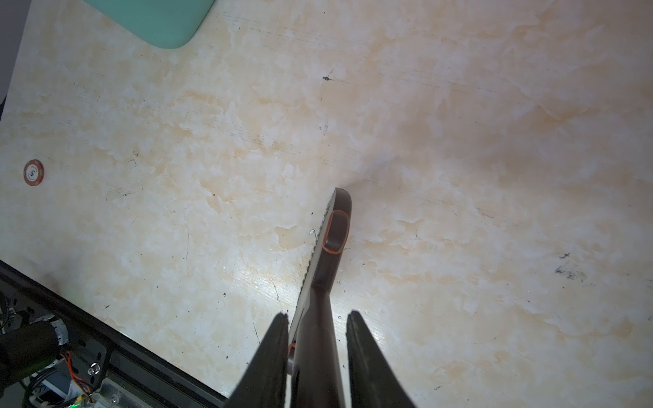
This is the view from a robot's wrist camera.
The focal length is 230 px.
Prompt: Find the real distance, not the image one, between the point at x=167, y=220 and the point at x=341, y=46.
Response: 32.3 centimetres.

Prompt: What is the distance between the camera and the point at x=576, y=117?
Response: 23.5 centimetres.

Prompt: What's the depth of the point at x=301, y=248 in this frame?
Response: 28.8 centimetres.

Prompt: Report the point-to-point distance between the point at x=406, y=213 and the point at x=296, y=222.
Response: 13.2 centimetres.

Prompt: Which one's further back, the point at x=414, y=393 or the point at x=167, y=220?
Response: The point at x=167, y=220.

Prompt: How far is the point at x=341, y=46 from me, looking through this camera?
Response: 28.4 centimetres.

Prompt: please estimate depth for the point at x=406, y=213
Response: 26.5 centimetres.

